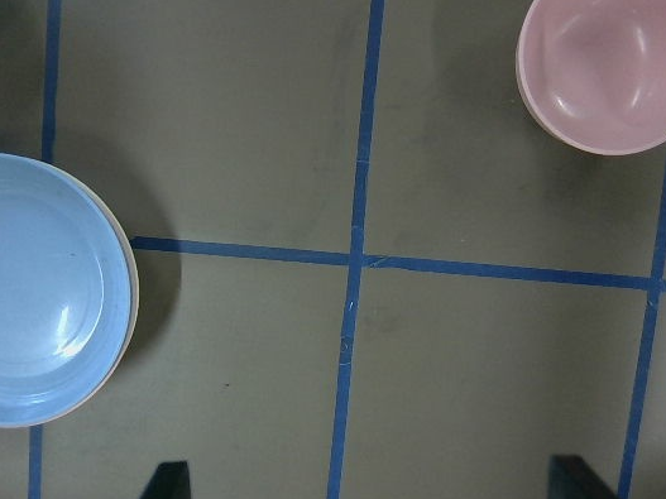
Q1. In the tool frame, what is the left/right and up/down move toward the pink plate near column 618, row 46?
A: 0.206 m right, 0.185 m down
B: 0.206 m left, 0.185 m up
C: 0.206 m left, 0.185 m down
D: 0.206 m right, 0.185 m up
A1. D

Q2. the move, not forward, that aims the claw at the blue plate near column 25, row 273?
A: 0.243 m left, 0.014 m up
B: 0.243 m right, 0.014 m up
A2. A

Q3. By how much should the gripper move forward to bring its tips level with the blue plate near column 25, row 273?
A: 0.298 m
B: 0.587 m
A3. A

